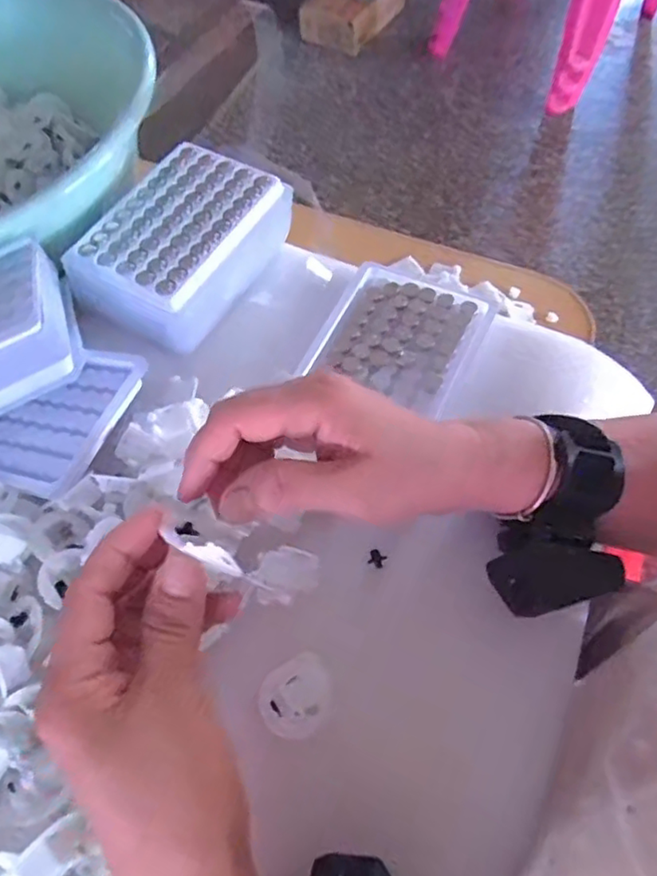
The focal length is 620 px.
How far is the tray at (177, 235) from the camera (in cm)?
41.2
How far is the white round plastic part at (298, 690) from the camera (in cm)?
29.7
